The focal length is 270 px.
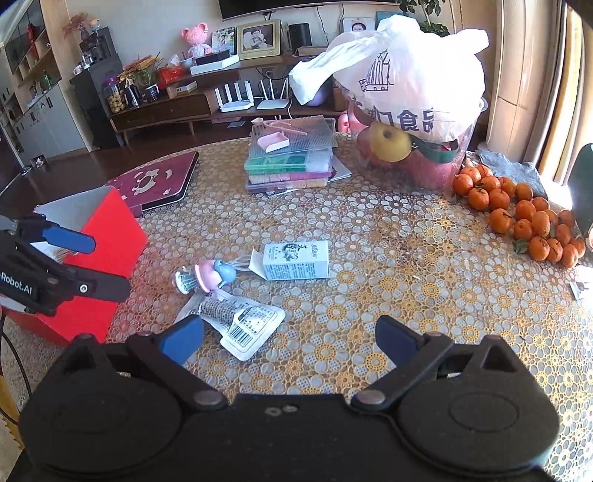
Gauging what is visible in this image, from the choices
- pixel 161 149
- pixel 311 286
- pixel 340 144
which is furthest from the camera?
pixel 161 149

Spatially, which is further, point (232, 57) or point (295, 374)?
point (232, 57)

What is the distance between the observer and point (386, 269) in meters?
0.298

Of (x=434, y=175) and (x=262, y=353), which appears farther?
(x=434, y=175)

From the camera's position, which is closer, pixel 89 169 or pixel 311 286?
pixel 311 286

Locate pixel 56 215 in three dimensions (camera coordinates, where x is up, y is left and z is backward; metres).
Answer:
(0.075, 0.417, -0.361)

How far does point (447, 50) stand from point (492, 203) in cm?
22.2

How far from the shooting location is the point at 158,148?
183.1 cm

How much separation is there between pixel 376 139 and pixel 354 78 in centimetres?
9.1

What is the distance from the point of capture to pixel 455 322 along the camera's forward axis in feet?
0.793

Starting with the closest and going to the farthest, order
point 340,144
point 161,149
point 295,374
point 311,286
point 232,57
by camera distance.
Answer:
point 295,374, point 311,286, point 340,144, point 232,57, point 161,149

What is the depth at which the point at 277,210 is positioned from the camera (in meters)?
0.388

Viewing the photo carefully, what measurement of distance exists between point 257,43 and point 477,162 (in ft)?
5.417

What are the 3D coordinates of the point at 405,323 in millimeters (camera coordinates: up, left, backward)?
(-64, -112, -253)

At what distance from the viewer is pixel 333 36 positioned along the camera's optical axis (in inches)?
50.67

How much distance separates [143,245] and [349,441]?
0.407 metres

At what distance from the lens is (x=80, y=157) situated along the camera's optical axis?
2.327 meters

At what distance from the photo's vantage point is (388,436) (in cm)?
4.5

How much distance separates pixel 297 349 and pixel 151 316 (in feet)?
0.590

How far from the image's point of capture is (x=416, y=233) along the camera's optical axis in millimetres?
326

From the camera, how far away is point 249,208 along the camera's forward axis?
39.9 centimetres

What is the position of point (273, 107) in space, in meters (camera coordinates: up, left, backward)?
(0.899, 0.107, -1.504)

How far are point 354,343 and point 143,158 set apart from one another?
2093 millimetres
